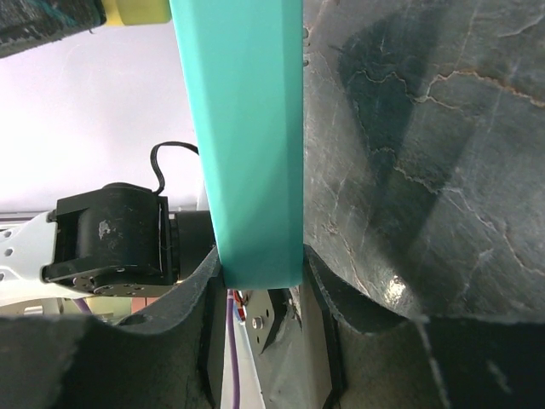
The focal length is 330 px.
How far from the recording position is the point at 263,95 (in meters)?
0.086

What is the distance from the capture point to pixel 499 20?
0.280 feet

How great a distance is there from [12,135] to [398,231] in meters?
0.586

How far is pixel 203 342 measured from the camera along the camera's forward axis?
86 mm

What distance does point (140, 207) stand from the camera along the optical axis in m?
0.263

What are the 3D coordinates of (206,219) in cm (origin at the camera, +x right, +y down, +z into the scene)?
(-5.7, 1.2, 29.5)

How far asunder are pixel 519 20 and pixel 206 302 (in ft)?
0.351

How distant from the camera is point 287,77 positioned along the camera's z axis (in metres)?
0.084

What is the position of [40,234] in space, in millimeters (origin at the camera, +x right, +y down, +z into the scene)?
(-176, 22, 252)

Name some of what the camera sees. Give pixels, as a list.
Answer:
- plug (136, 10)

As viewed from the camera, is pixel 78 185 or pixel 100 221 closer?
pixel 100 221

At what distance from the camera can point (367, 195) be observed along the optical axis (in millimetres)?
143

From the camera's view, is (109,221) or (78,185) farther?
(78,185)

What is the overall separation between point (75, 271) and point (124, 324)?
198 millimetres

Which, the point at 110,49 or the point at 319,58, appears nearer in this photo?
the point at 319,58

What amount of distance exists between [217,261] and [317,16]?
141 millimetres

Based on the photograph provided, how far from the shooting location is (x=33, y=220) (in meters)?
0.259

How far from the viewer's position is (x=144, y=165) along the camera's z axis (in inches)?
23.58
